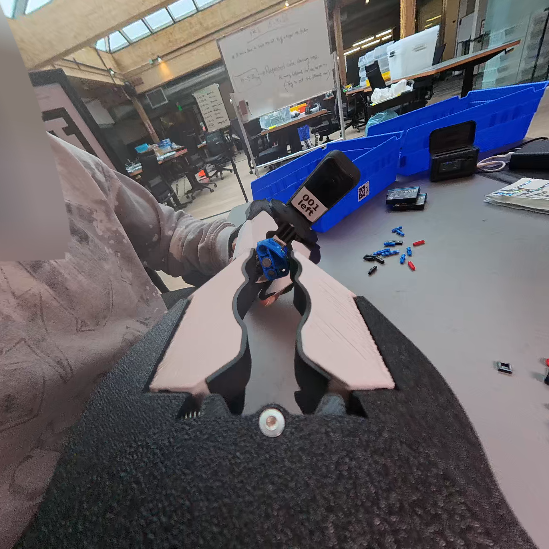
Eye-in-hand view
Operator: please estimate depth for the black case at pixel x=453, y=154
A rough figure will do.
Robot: 445 mm
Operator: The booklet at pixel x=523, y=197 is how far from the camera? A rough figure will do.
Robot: 328 mm
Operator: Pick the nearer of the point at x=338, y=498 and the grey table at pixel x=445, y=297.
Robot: The point at x=338, y=498
